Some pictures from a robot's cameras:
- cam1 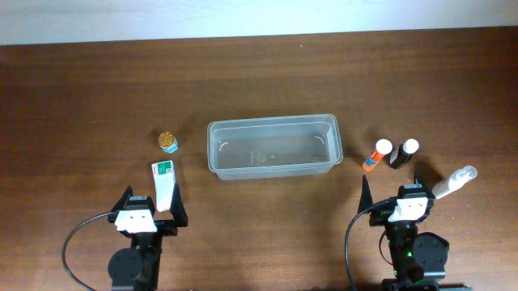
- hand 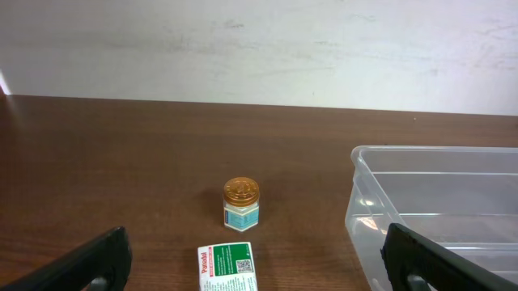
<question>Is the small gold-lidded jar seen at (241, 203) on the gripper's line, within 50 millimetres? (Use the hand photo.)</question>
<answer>No</answer>
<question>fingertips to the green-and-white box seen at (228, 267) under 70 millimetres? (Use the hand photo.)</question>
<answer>No</answer>
